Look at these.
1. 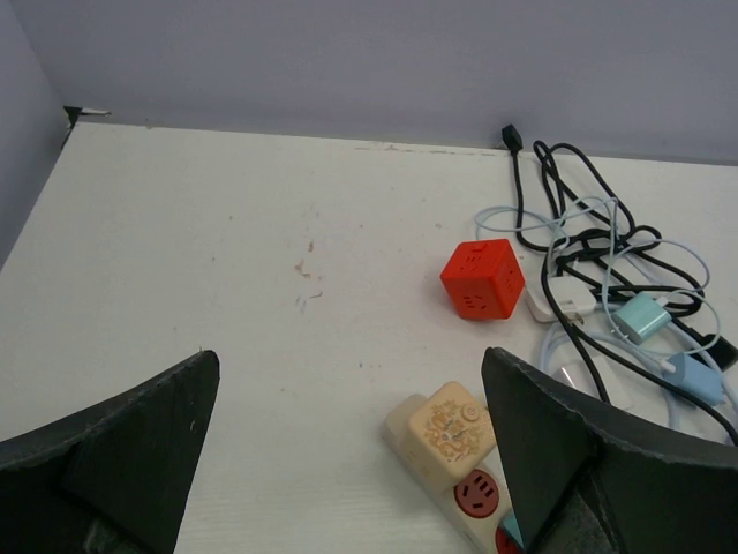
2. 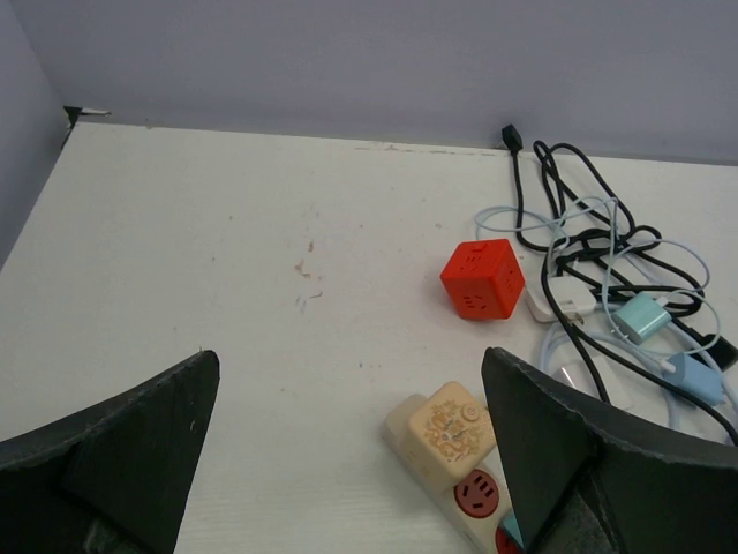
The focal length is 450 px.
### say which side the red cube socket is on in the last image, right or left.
right

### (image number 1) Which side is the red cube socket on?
right

